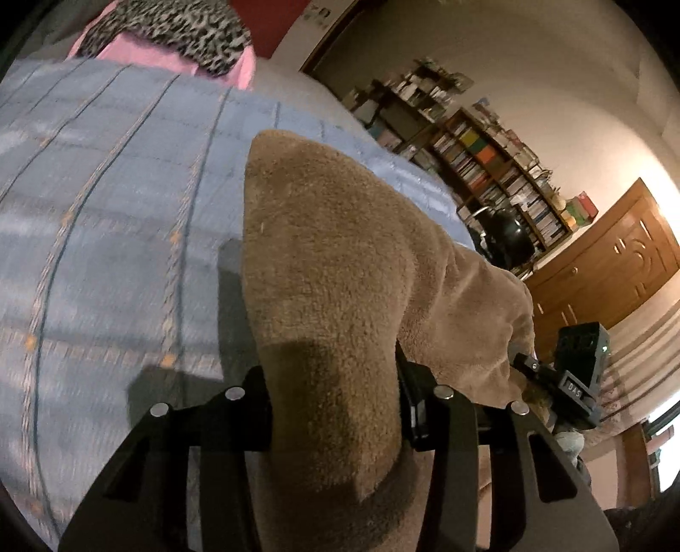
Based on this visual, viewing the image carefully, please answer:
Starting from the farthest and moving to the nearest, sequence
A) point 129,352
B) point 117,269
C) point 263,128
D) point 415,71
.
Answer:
point 415,71
point 263,128
point 117,269
point 129,352

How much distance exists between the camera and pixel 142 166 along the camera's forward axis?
0.24m

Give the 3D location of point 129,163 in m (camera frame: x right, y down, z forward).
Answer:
(-0.263, -0.146, 0.228)

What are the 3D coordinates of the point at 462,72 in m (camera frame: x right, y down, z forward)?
(1.512, -2.501, 2.143)

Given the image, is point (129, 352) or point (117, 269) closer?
point (129, 352)

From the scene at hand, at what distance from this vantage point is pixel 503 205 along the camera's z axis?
1.89 meters

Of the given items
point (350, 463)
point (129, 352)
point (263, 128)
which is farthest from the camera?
point (263, 128)

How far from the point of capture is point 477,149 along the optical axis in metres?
2.09

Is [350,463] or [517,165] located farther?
[517,165]

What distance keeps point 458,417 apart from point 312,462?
0.148 ft

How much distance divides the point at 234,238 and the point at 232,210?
0.05 m

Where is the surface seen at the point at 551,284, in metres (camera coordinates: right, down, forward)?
(1.891, 0.052, 1.741)

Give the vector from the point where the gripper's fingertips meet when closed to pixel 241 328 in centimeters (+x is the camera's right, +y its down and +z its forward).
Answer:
(-8.7, 1.0, 9.3)

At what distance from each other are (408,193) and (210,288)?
642 millimetres

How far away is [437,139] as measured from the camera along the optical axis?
238.9 cm

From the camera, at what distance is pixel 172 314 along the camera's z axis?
18.8 cm

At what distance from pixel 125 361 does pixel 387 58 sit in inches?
170.73

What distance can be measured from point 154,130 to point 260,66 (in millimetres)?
1933

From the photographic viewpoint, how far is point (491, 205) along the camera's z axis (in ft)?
5.42

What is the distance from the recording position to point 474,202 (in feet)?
7.03

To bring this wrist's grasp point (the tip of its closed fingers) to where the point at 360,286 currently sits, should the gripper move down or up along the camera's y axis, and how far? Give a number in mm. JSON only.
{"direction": "up", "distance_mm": 32}

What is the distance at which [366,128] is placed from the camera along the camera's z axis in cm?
316.4

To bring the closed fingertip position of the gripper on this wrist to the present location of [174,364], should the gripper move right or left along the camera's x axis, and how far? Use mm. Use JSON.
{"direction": "left", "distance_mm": 128}

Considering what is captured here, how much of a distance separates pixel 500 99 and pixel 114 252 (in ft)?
10.33

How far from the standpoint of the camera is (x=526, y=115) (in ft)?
5.48

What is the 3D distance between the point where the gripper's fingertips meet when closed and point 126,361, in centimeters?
16.2

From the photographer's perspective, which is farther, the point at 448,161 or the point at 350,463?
the point at 448,161
